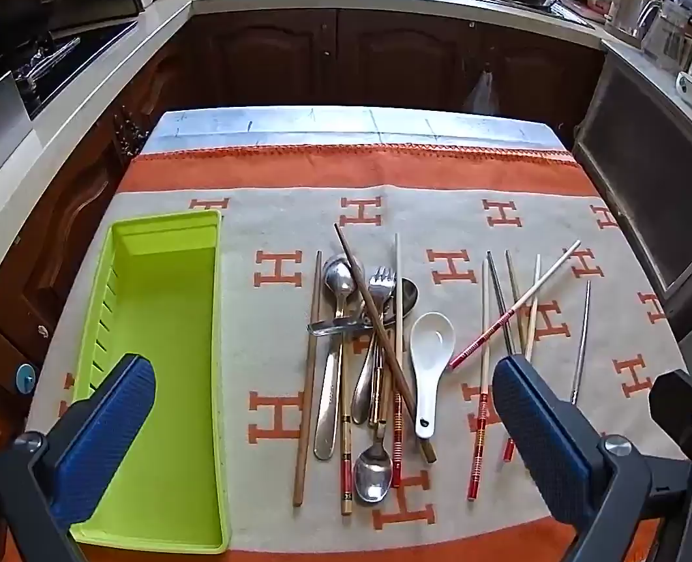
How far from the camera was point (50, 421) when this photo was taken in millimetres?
264

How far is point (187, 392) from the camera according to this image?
299 mm

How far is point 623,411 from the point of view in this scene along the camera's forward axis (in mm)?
302

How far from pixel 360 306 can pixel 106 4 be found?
86.9 centimetres

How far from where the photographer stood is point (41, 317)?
384 mm

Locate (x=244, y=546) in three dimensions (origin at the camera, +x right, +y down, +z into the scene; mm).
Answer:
(-67, 190, 232)

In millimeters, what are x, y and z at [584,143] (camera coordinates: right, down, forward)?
(692, -372, 953)

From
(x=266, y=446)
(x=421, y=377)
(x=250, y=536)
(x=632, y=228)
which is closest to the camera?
(x=250, y=536)

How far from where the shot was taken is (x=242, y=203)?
435 millimetres

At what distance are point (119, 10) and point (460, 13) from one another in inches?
31.18

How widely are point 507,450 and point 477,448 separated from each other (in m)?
0.027

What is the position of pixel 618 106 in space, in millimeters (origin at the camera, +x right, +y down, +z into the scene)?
(707, -419, 776)

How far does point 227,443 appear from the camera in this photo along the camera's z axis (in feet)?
0.916

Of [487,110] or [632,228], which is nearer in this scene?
[632,228]

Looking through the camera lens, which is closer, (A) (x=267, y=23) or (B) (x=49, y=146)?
(B) (x=49, y=146)

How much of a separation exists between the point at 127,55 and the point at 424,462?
2.220 ft

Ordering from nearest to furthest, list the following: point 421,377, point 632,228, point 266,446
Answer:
point 266,446 < point 421,377 < point 632,228

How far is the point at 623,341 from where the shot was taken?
34.8 centimetres

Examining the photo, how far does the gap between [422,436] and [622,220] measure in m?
0.849

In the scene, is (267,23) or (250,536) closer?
(250,536)

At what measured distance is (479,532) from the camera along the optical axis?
24.5 centimetres

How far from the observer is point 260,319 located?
1.142 feet

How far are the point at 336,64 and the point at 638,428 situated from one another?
3.050ft
